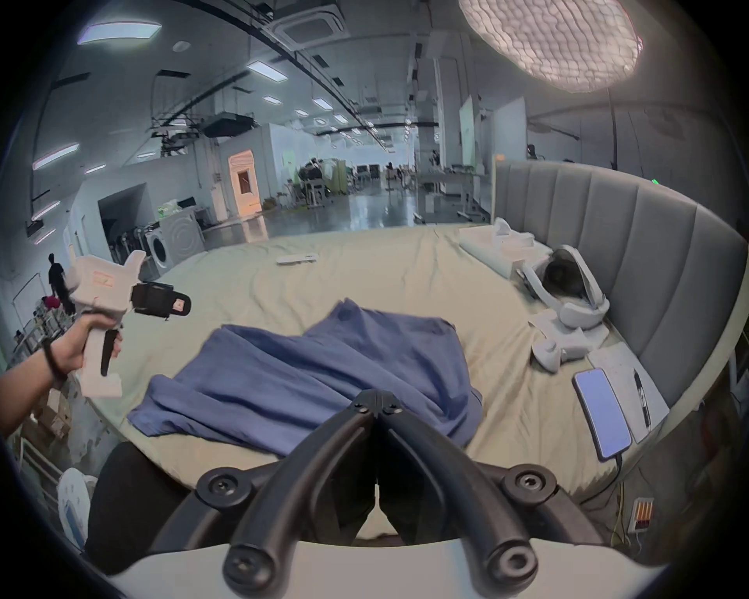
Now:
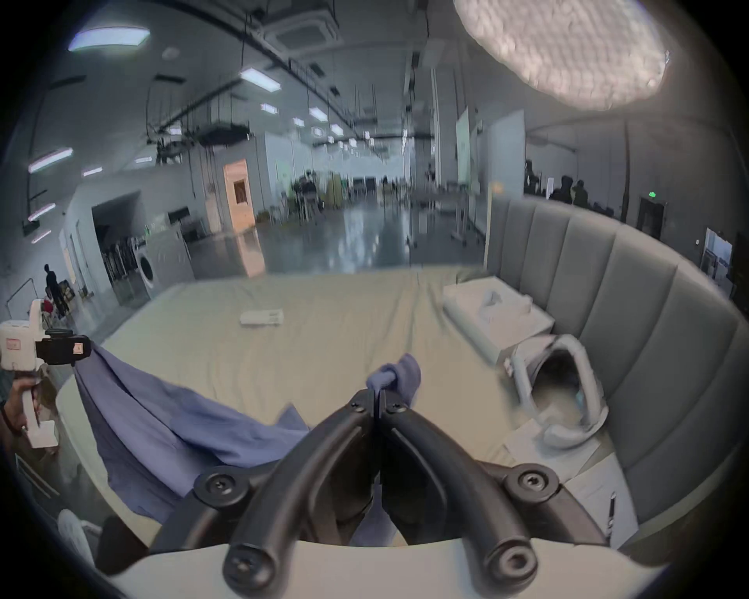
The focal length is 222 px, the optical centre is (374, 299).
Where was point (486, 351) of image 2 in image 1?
[500, 269]
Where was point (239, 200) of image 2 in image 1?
[243, 190]
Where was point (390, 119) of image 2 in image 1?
[394, 108]
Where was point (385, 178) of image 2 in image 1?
[390, 164]
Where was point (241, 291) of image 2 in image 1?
[271, 246]
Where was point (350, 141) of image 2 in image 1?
[353, 130]
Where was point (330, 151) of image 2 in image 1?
[333, 140]
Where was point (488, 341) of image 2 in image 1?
[501, 259]
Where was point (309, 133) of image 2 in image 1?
[312, 123]
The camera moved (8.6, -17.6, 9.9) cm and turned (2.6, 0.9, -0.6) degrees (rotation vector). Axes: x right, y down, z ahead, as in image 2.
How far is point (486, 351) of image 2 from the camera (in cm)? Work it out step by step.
In image 1: (500, 269)
Lens distortion: too large to triangulate
Depth ~ 46.1 cm
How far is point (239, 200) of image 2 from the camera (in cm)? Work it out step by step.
In image 1: (243, 190)
Lens distortion: too large to triangulate
Depth ~ 585.7 cm
